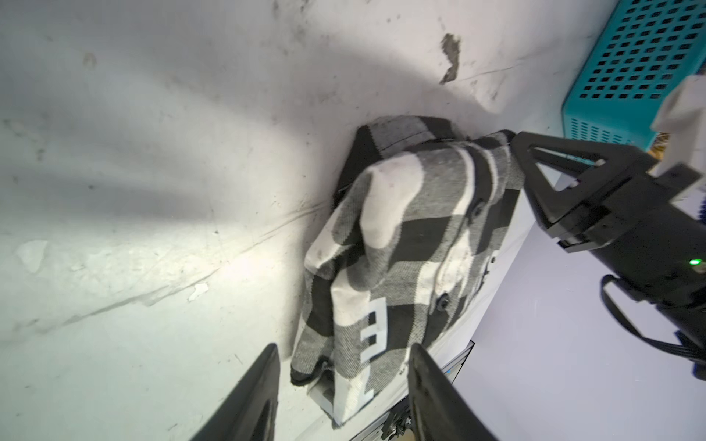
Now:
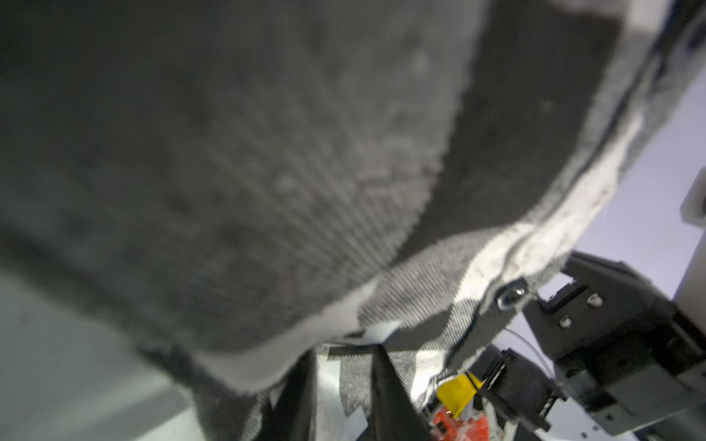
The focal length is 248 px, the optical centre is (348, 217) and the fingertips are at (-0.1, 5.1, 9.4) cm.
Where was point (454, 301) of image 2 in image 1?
[414, 302]
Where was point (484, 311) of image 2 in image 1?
[431, 312]
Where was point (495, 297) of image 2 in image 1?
[436, 304]
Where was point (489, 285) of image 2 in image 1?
[431, 296]
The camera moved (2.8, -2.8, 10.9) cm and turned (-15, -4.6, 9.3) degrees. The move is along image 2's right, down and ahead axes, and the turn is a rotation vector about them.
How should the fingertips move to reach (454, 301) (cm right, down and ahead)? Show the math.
In image 1: (414, 302)
Lens distortion: small
Without the rotation = (414, 302) rotated by (15, 4.6, -9.3) degrees = (440, 223)
Disparity in y = 223 - 301 = -78 px
Pixels from centre = 223 - 217 = 6 px
Depth = (focal length × move down - pixels from centre × move ahead) / disparity = (248 × (-2.8) - 6 × 10.9) / (-78) = (-694.4 - 65.4) / (-78) = -759.8 / (-78) = 9.7 cm
Right of the camera ≈ 4.2 cm
Down from the camera ≈ 3.1 cm
From the fingertips = (right, down, depth) - fingertips = (4.2, 3.1, 9.7) - (-0.1, 5.1, 9.4) = (4.3, -2.0, 0.3) cm
Between the fingers? maybe
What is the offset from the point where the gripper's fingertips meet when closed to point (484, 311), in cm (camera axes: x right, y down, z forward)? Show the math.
In image 1: (431, 312)
Lens distortion: small
Without the rotation = (431, 312) rotated by (15, 4.6, -9.3) degrees = (457, 229)
Disparity in y = 229 - 311 = -82 px
Pixels from centre = 229 - 217 = 12 px
Depth = (focal length × move down - pixels from centre × move ahead) / disparity = (248 × (-2.8) - 12 × 10.9) / (-82) = (-694.4 - 130.8) / (-82) = -825.2 / (-82) = 10.1 cm
Right of the camera ≈ 5.5 cm
Down from the camera ≈ 3.6 cm
From the fingertips = (right, down, depth) - fingertips = (5.5, 3.6, 10.1) - (-0.1, 5.1, 9.4) = (5.6, -1.5, 0.7) cm
Between the fingers? no
